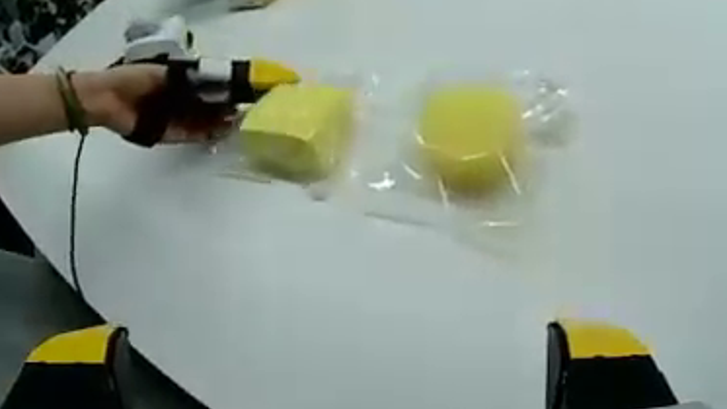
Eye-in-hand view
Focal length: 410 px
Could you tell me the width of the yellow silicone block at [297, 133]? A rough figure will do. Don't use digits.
Ten centimetres.
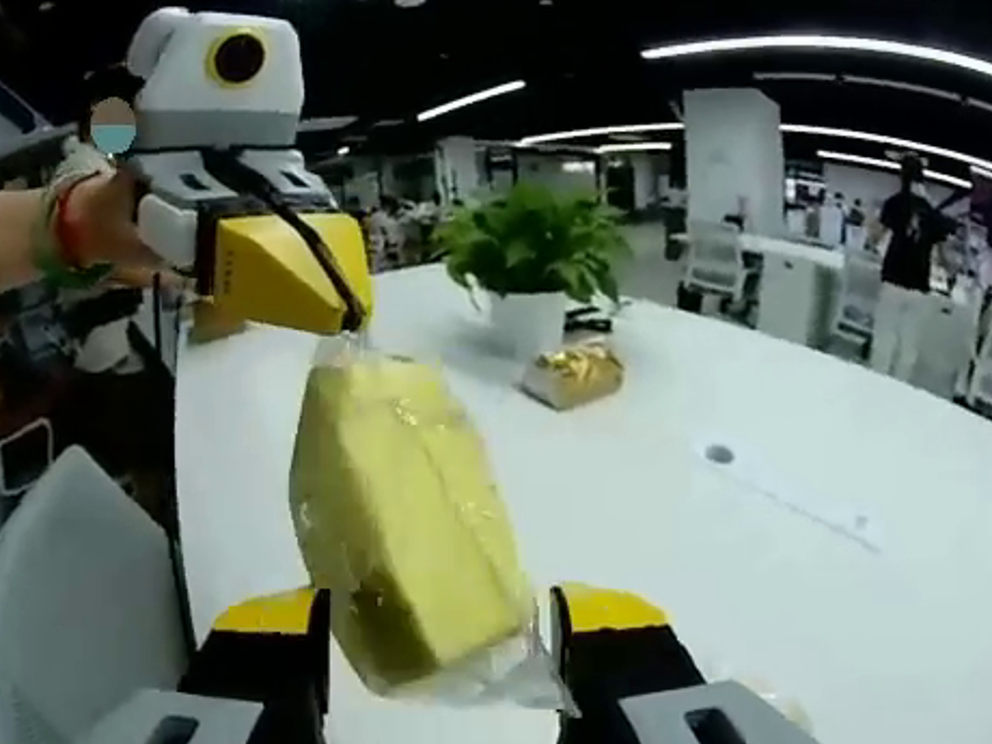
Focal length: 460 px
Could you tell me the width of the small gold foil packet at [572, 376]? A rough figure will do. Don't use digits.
Nine centimetres.
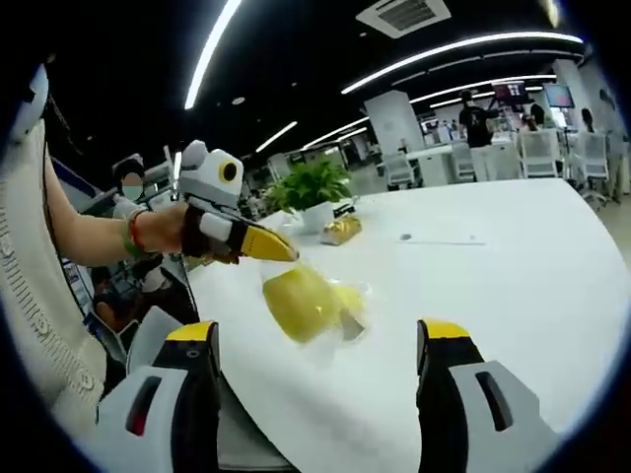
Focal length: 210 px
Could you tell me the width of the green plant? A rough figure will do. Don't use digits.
Nineteen centimetres.
